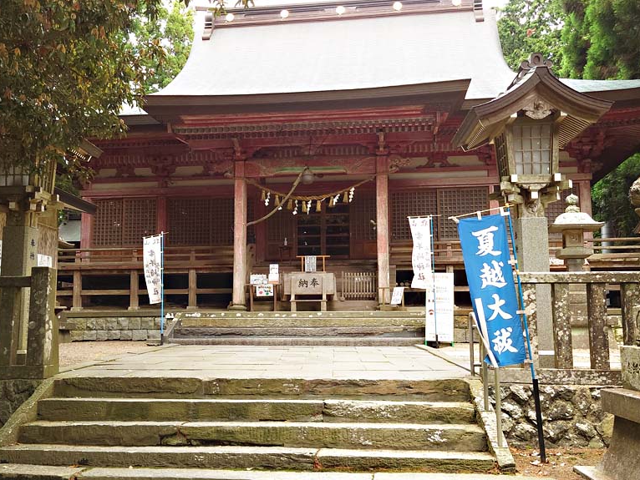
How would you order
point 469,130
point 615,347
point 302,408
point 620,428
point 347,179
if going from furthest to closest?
1. point 347,179
2. point 615,347
3. point 469,130
4. point 302,408
5. point 620,428

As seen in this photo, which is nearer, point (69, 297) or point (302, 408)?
point (302, 408)

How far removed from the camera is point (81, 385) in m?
4.89

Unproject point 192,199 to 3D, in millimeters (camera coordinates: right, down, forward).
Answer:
(-3448, -1093, 14491)

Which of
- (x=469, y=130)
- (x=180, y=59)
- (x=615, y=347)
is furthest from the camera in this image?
(x=180, y=59)

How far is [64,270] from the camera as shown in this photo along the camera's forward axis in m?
13.0

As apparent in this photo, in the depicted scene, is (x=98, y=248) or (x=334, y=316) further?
(x=98, y=248)

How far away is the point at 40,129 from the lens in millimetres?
5067

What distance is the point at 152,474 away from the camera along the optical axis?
12.5 ft

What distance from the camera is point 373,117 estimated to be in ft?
38.9

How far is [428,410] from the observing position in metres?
4.49

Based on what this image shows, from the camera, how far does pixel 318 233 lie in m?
14.8

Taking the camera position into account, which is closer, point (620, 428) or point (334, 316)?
point (620, 428)

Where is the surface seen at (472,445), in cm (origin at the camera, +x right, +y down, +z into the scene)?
(116, 158, 421)

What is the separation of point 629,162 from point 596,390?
13055 mm

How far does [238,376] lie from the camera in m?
4.98

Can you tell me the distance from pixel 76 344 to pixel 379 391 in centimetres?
788

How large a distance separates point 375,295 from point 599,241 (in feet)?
15.7

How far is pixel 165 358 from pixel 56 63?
12.6 feet

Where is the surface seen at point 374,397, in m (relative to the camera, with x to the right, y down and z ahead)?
(0.47, 1.39, 4.78)

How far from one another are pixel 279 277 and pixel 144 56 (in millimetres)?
6496

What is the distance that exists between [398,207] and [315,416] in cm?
1030

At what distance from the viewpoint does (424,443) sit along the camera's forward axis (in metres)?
4.21
